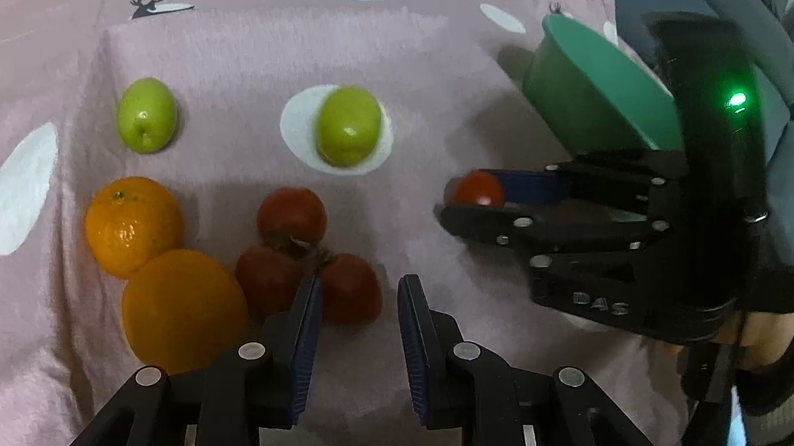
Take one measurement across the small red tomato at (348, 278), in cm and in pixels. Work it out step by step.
True size ≈ 2.8 cm
Edges: (345, 253), (355, 323)
Size in pixels = √((355 - 345)² + (323 - 253)²) = 71 px
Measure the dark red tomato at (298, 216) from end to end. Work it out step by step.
True size ≈ 2.9 cm
Edges: (257, 215), (327, 217)
Size in pixels = √((327 - 257)² + (217 - 215)²) = 70 px
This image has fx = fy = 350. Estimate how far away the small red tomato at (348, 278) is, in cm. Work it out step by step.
Distance = focal length × true size / size in pixels = 350 × 2.8 / 71 = 13.8 cm
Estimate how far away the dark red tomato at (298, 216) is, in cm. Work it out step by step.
Distance = focal length × true size / size in pixels = 350 × 2.9 / 70 = 14.5 cm
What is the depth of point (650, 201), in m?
0.124
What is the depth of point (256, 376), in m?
0.068
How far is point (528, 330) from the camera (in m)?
0.154
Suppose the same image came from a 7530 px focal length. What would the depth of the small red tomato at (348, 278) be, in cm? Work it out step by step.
Distance = focal length × true size / size in pixels = 7530 × 2.8 / 71 = 297.0 cm
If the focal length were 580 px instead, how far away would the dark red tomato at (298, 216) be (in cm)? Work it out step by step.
Distance = focal length × true size / size in pixels = 580 × 2.9 / 70 = 24.0 cm
